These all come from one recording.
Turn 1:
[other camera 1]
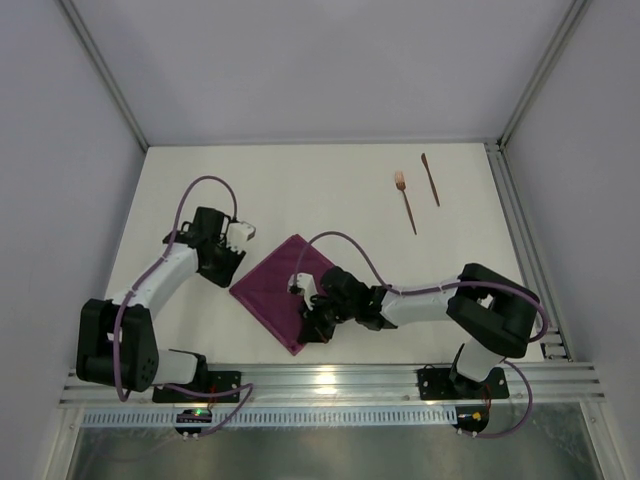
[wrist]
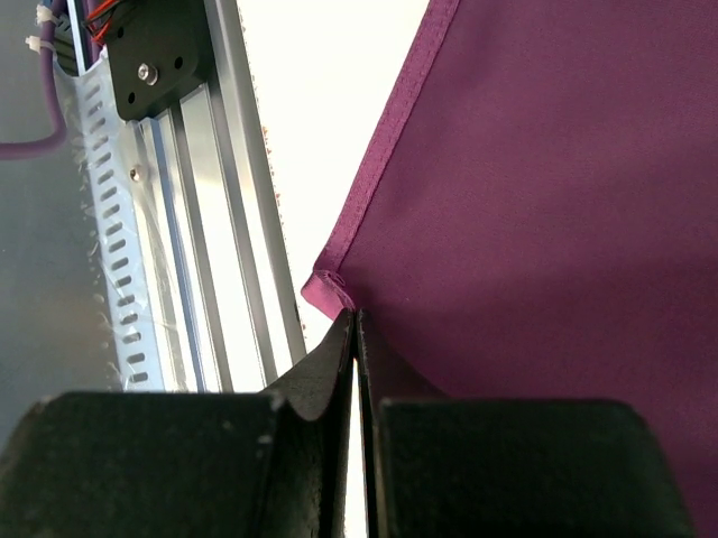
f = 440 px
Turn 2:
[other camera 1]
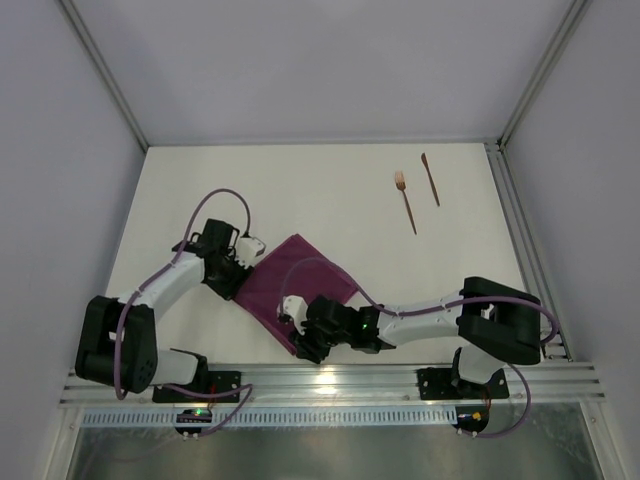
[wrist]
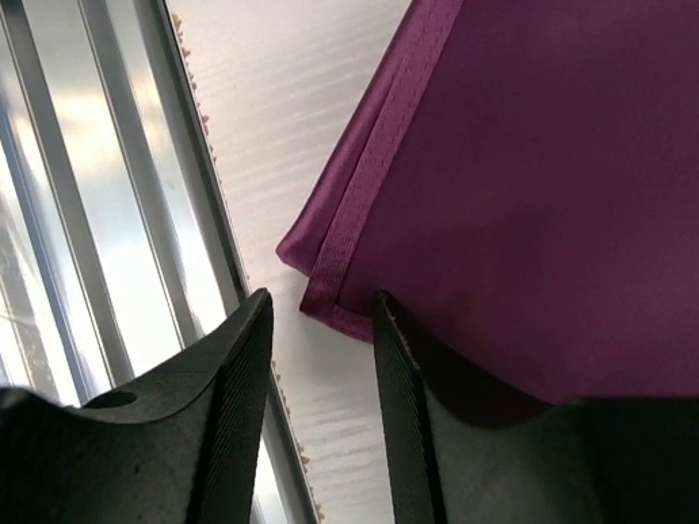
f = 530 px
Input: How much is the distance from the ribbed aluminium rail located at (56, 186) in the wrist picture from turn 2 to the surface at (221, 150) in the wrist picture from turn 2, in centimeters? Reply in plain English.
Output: Somewhere around 6.1cm.
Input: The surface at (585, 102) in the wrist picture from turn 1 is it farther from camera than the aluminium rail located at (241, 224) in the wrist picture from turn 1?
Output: Nope.
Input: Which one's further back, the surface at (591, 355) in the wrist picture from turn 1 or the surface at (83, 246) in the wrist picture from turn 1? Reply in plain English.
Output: The surface at (83, 246) in the wrist picture from turn 1 is the more distant one.
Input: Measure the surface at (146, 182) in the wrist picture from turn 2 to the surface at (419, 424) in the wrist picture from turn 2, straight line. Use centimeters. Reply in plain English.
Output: Just about 12.6cm.
